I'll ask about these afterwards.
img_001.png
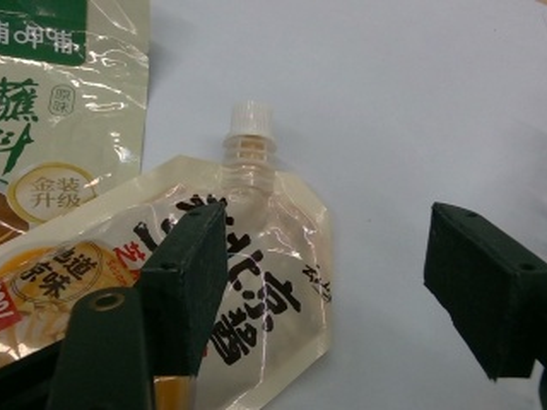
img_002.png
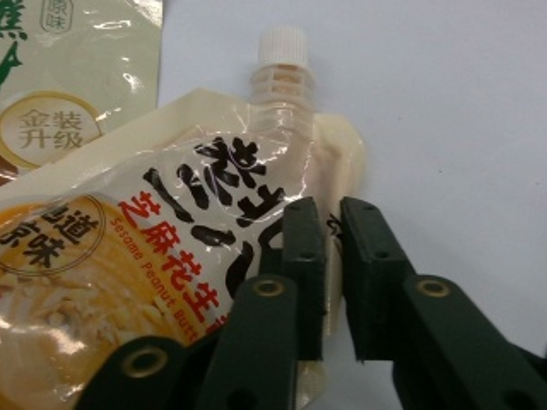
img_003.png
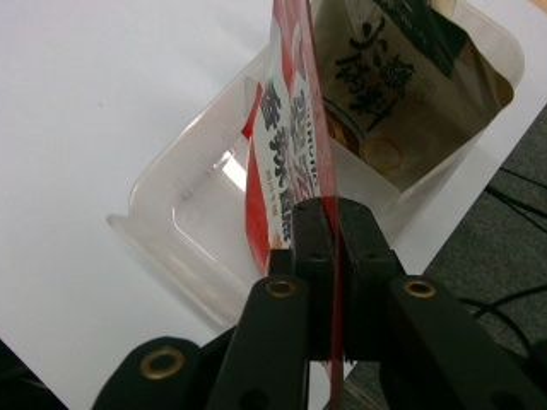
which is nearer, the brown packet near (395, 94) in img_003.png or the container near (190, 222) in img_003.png brown packet
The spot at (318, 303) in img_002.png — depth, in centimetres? 7.4
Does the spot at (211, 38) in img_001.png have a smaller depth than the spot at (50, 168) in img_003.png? yes
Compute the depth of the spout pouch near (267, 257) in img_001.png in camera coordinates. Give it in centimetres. 14.8
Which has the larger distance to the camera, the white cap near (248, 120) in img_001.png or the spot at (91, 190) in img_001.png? white cap near (248, 120) in img_001.png
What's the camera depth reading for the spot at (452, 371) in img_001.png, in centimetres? 13.5
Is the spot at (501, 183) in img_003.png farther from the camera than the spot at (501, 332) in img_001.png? yes
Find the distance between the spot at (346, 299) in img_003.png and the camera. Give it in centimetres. 8.1
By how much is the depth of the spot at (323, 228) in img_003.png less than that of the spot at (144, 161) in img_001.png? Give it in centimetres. 7.1
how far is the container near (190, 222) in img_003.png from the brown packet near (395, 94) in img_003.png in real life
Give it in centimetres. 17.0
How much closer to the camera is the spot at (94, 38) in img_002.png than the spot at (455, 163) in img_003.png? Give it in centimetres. 6.4
